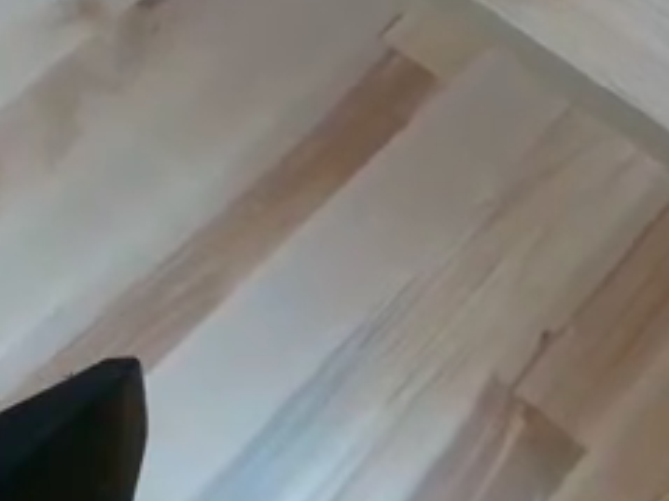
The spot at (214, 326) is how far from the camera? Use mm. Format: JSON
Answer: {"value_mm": 322}
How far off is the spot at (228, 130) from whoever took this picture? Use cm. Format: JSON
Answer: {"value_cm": 35.7}
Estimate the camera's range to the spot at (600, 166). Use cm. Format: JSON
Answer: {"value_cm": 33.9}
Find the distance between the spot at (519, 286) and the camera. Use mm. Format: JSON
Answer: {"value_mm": 322}
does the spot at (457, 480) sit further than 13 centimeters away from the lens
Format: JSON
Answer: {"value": true}
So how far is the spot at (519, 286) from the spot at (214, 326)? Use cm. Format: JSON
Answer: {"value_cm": 10.9}
